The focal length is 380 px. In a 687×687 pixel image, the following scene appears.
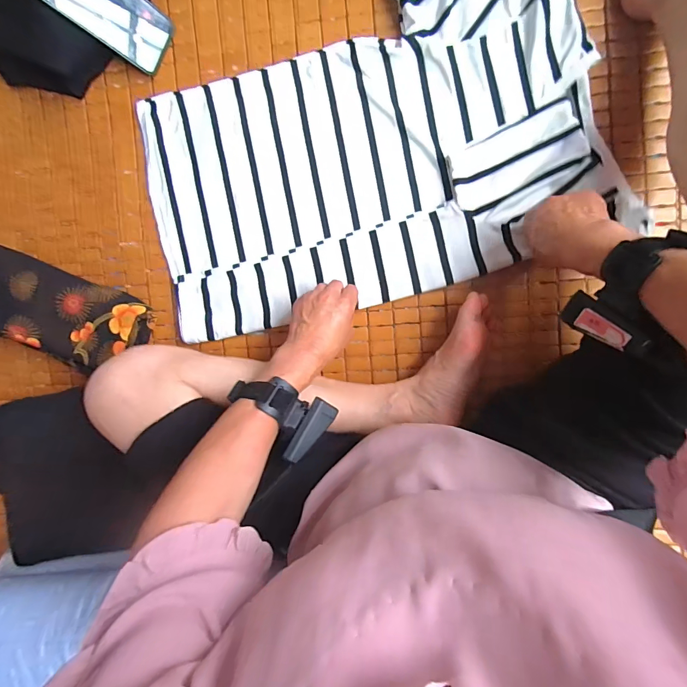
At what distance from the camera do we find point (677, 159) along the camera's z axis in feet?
1.14

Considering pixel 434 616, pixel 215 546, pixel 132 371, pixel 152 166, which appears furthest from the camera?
pixel 152 166

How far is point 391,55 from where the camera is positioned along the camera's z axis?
0.47 metres

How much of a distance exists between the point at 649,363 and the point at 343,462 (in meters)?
0.29

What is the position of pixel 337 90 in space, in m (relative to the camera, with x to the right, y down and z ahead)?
(-0.007, -0.333, 0.489)

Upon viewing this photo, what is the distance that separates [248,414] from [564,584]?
0.28 metres

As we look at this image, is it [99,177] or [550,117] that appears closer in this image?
[550,117]

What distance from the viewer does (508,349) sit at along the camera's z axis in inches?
19.27

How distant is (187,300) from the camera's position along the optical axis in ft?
1.79

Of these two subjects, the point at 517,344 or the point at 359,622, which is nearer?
the point at 359,622

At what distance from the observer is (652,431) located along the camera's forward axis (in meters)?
0.30

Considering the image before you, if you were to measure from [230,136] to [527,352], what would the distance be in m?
0.49

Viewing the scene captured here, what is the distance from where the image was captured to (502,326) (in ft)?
1.60

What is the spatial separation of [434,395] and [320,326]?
0.538 ft

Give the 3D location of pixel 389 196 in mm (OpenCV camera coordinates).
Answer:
(62, -194, 489)

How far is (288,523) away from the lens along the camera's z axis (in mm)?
433

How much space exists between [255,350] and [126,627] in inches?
13.97

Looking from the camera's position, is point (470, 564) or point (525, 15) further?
point (525, 15)

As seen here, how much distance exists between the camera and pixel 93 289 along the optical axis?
1.796ft

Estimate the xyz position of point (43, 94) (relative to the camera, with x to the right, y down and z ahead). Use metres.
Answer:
(-0.429, -0.361, 0.563)

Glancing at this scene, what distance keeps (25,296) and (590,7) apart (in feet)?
2.71

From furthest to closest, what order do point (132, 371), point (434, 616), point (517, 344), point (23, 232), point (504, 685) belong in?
point (23, 232) → point (517, 344) → point (132, 371) → point (434, 616) → point (504, 685)

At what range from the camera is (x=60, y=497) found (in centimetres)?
55.4
